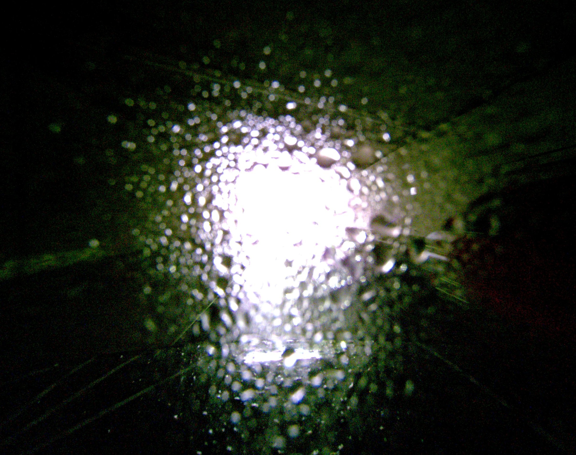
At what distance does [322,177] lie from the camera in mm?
31036

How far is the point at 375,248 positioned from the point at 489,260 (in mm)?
8864

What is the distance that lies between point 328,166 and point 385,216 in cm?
778

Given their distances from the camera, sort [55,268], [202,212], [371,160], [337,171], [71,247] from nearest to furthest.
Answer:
1. [55,268]
2. [71,247]
3. [202,212]
4. [371,160]
5. [337,171]

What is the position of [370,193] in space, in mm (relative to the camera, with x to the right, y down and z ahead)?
(7992, -3331, 22683)

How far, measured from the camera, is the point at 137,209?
10.1 m

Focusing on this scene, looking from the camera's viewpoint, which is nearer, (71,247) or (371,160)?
(71,247)

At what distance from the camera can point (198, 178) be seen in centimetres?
1631

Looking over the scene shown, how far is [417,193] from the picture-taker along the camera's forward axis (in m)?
14.0

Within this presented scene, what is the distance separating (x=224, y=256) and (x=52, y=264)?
194 inches

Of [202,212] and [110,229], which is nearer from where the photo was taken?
[110,229]

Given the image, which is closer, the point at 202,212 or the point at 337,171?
the point at 202,212

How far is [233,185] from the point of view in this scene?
84.3ft

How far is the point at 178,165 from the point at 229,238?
5.81 meters

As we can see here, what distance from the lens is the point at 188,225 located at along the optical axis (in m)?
14.9

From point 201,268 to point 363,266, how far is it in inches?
202

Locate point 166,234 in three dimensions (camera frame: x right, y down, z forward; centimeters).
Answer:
(-622, 35, 1229)

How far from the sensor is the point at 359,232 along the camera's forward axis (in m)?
20.5

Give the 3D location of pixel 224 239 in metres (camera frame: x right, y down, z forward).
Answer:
(-4.38, 0.81, 16.59)

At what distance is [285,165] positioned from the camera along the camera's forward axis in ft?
71.9

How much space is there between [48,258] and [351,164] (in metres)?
22.2

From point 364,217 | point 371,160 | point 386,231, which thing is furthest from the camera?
point 364,217

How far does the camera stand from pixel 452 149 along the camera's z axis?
10807mm
